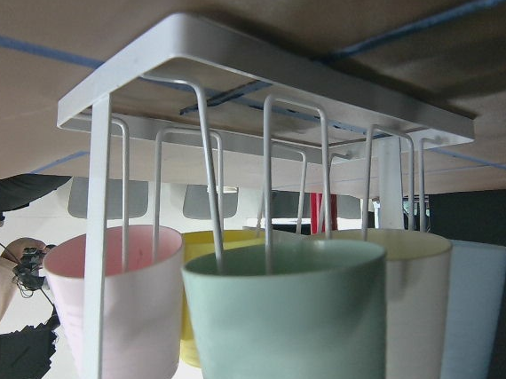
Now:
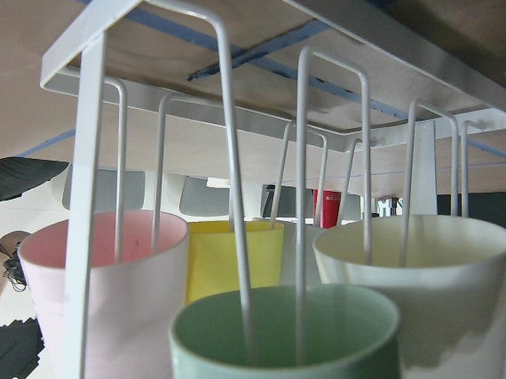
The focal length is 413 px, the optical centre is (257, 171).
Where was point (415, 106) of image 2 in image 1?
[371, 130]
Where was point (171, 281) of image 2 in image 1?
[170, 285]
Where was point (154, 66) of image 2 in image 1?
[151, 105]
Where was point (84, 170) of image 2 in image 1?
[97, 201]
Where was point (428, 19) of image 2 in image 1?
[366, 70]
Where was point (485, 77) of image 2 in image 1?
[429, 106]
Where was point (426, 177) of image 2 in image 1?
[394, 186]
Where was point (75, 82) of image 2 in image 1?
[87, 123]
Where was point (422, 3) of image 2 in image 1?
[358, 61]
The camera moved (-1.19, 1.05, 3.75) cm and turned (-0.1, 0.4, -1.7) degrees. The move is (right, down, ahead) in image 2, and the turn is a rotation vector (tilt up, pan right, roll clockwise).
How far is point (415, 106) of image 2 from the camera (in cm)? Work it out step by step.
Same point in image 1: (371, 130)
Lens distortion: small
Corrected for the turn = (371, 130) rotated by (0.1, -0.4, 1.7) degrees = (369, 133)
Shift in x = 369 - 415 = -46 px
Pixels from centre = 369 - 257 = 112 px
Depth = (focal length * move right - pixels from centre * move ahead) / shift = (413 * (-1.19) - 112 * 3.75) / (-46) = (-491.47 - 420) / (-46) = -911.47 / (-46) = 19.8 cm
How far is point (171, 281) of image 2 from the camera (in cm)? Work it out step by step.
Same point in image 1: (170, 285)
Lens distortion: small
Corrected for the turn = (170, 285) rotated by (0.1, -0.4, 1.7) degrees = (164, 282)
Shift in x = 164 - 171 = -7 px, too small to triangulate
Estimated depth ≈ 18.5 cm
